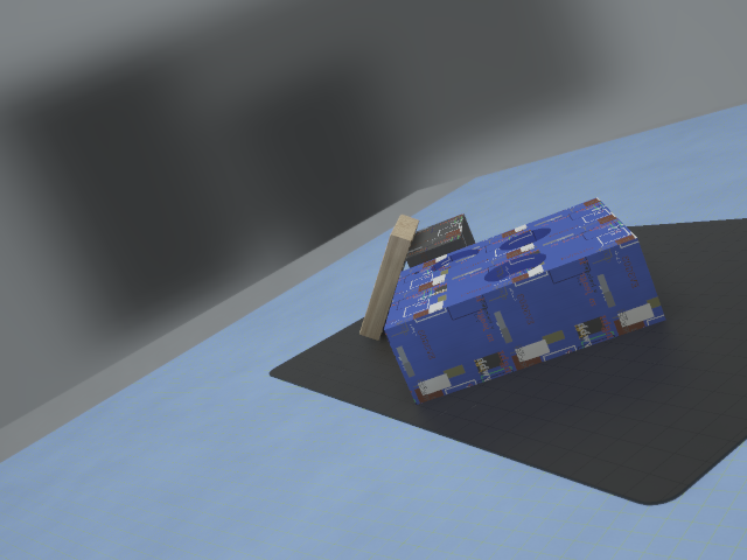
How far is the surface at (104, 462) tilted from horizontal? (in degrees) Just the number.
0

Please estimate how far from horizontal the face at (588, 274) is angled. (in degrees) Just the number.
90

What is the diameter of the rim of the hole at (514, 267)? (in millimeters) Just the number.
38

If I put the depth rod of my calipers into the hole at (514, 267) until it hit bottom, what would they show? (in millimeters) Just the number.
8

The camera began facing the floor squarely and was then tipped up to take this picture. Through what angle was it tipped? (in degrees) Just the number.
78

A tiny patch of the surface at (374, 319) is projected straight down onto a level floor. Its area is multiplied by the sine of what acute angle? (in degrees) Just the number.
0

